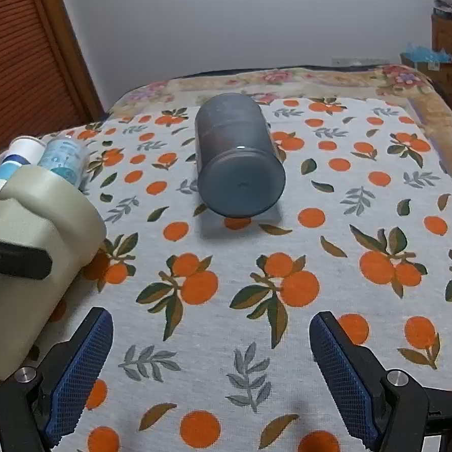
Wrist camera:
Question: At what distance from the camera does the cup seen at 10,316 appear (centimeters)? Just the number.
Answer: 15.7

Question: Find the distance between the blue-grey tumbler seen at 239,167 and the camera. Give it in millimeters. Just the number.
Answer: 206

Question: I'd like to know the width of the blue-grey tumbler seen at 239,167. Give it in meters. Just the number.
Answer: 0.058

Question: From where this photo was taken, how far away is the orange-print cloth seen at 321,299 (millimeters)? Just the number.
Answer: 178

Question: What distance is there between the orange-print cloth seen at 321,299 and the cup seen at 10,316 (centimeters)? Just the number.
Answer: 19.1

